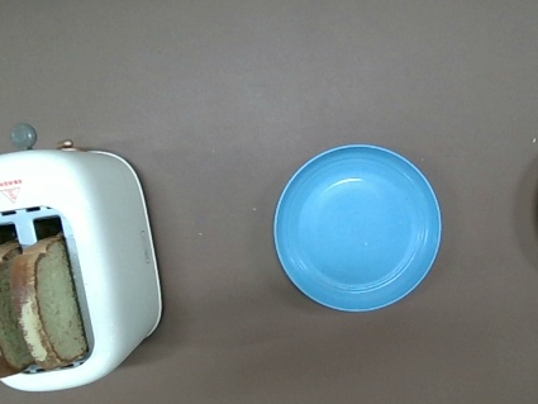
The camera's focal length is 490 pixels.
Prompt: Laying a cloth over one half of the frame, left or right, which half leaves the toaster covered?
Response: Left.

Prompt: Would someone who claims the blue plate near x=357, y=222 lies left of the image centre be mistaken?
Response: Yes.

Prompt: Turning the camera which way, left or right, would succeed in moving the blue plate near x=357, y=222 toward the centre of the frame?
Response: Right.

